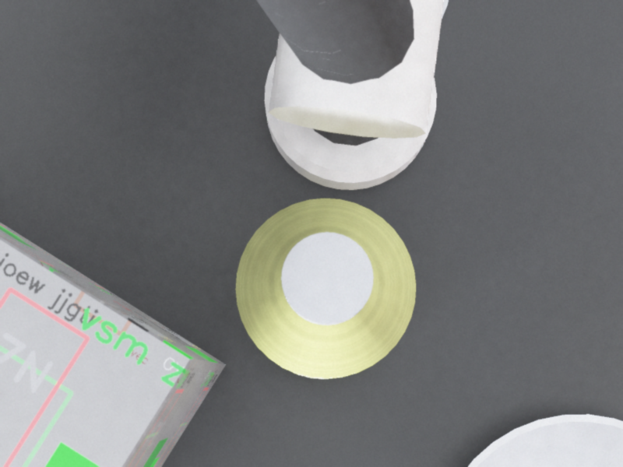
Of the two, the spot at (274, 135) and the bottle at (325, 288), which is closest to the camera?
=> Going with the bottle at (325, 288).
Camera-to-spot at (212, 376) range? I need it in centimeters.
=> Estimated at 69.8 cm.
How much is the distance from the bottle at (325, 288) to the spot at (571, 445)? I need it in centimeters.
=> Roughly 22.1 cm.
